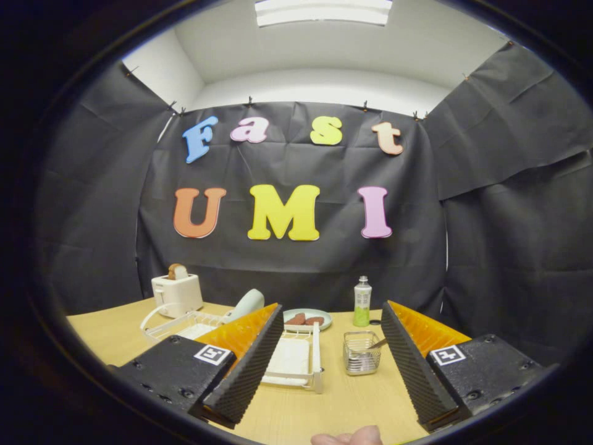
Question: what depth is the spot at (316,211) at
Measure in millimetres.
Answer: 968

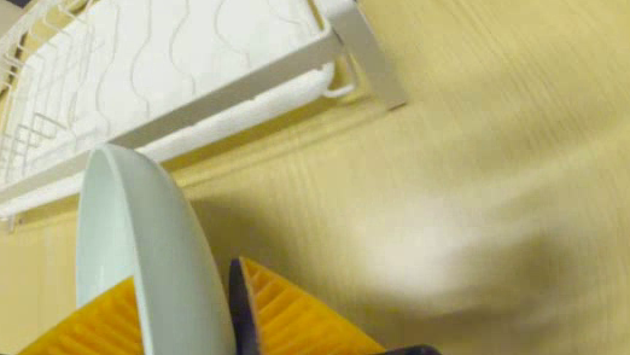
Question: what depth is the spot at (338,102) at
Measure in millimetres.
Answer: 216

